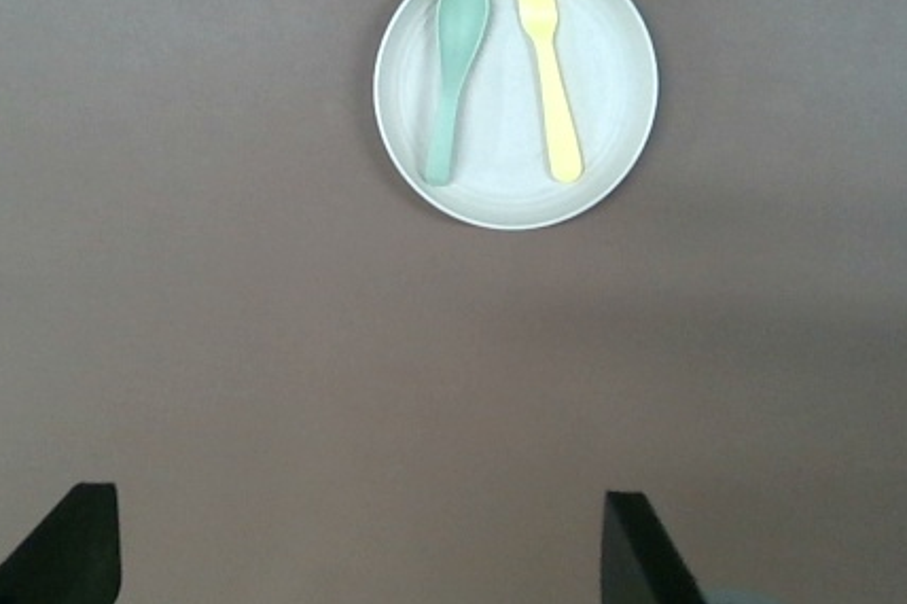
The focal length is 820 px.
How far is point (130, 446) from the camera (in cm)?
66.0
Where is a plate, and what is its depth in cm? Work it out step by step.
Location: (503, 187)
Opposite edges: (374, 87), (657, 87)
Apparent size = 657 - 374 = 283 px
Real size ≈ 20.2 cm
Depth = focal length × real size / apparent size = 820 × 20.2 / 283 = 58.5 cm
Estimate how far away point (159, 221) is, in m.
0.629
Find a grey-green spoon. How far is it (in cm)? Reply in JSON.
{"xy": [465, 5], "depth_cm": 57.9}
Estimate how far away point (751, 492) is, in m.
0.648
